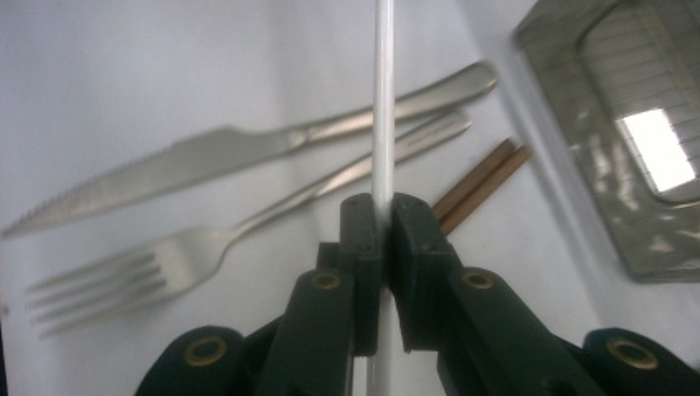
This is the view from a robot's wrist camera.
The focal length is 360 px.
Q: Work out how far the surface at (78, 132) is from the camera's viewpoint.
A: 15.6 cm
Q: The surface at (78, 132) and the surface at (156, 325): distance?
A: 9.1 cm
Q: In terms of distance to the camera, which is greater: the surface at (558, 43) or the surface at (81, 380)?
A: The surface at (558, 43)
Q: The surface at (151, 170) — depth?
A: 15.4 cm
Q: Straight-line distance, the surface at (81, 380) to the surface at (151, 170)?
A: 8.4 cm
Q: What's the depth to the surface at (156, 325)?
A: 14.1 cm
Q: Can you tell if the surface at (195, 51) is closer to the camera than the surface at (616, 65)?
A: No
